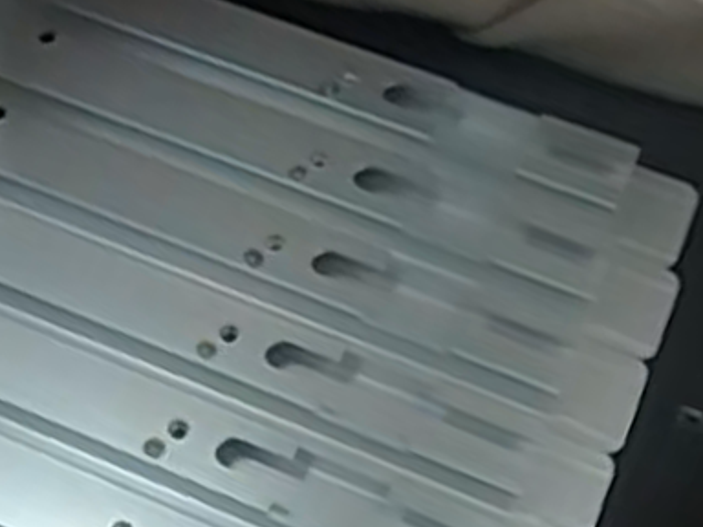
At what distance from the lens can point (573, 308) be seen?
32.4cm

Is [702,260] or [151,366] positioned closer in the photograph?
[151,366]

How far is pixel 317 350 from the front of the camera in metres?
0.307

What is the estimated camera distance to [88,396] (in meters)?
0.297

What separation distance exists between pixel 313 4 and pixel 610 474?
15.7 cm

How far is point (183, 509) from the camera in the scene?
0.286 meters

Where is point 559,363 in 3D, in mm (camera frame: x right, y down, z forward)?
(49, 24, 318)

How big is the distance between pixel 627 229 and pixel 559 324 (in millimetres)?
33

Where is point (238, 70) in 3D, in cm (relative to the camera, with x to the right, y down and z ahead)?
(-2.9, -5.0, 34.8)

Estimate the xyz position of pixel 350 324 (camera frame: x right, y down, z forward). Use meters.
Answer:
(0.000, 0.014, 0.312)

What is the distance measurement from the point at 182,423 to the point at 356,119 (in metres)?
0.091

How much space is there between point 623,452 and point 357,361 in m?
0.064

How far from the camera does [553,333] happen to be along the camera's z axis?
0.321 meters

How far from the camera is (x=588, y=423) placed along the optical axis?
0.311m

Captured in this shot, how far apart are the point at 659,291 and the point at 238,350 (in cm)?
10.5

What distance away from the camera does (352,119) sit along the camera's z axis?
33.5 cm

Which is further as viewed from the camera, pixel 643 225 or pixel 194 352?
pixel 643 225

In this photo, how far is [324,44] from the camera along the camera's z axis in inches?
13.79

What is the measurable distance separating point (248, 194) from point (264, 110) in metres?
0.026

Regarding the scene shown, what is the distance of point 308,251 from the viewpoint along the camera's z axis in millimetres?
318
